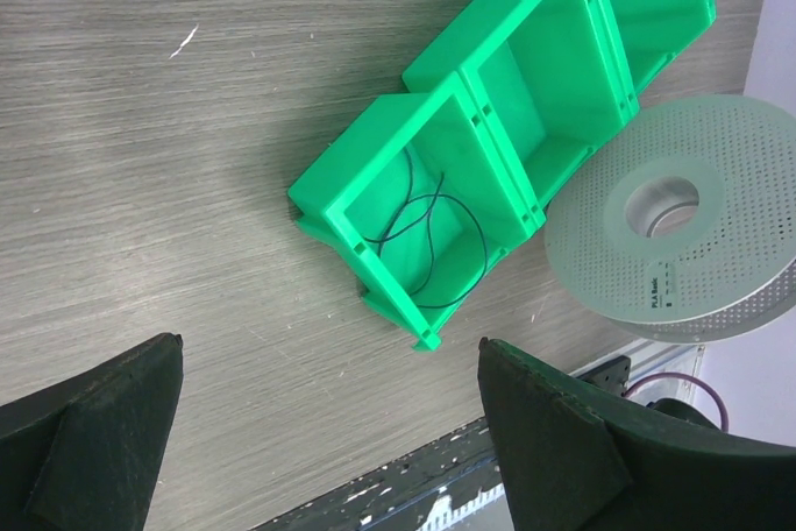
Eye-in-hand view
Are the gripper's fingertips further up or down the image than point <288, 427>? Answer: up
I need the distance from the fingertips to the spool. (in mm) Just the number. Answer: 332
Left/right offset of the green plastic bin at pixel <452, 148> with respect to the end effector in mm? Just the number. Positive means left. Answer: -82
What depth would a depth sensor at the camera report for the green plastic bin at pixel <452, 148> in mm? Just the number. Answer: 348
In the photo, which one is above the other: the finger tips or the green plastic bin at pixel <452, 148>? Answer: the green plastic bin at pixel <452, 148>
